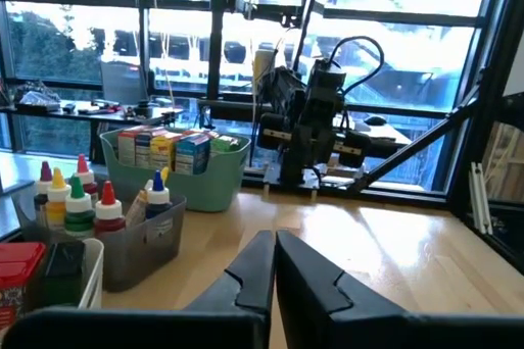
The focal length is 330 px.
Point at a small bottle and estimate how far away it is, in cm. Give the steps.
Pixel: (59, 189)
Edge pixels: (52, 230), (62, 175)
Apparent span = √((62 − 52)² + (230 − 175)²) = 56 px
Physical span ≈ 6.9 cm
Depth = focal length × physical span / apparent span = 330 × 6.9 / 56 = 40.7 cm
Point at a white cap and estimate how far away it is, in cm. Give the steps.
Pixel: (78, 204)
Edge pixels: (65, 205), (90, 202)
Apparent span = √((90 − 65)² + (205 − 202)²) = 25 px
Physical span ≈ 2.7 cm
Depth = focal length × physical span / apparent span = 330 × 2.7 / 25 = 35.6 cm
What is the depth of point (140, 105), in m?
2.101
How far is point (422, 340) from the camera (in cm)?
3.5
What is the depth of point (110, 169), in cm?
62.2
